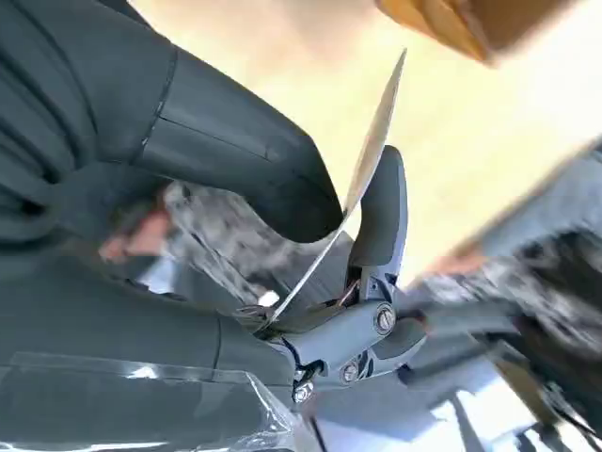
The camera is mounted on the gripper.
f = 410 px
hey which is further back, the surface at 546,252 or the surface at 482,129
surface at 546,252
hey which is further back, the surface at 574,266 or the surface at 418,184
surface at 574,266
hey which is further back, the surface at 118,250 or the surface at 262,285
surface at 118,250
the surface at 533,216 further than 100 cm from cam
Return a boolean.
false
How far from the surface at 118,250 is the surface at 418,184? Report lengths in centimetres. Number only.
91
